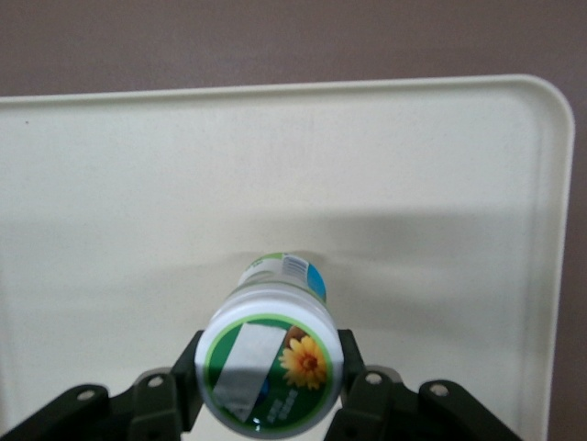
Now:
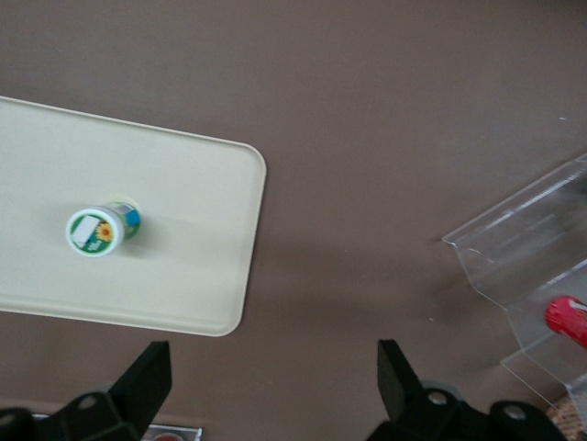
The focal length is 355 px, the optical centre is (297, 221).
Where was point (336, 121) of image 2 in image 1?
out of view
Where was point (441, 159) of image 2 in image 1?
out of view
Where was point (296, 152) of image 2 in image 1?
out of view
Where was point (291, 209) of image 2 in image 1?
out of view
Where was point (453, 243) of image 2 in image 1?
out of view
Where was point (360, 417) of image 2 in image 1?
out of view
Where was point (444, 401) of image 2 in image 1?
on the gripper
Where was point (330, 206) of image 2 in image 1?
out of view
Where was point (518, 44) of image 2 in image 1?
out of view
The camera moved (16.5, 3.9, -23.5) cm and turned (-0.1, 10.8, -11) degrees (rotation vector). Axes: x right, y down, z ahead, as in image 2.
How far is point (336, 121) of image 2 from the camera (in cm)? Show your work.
Same point in image 1: out of view, so can't triangulate
Depth by eye ~ 47.3 cm
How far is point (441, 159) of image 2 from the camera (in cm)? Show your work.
Same point in image 1: out of view, so can't triangulate
Depth by eye ~ 49.8 cm
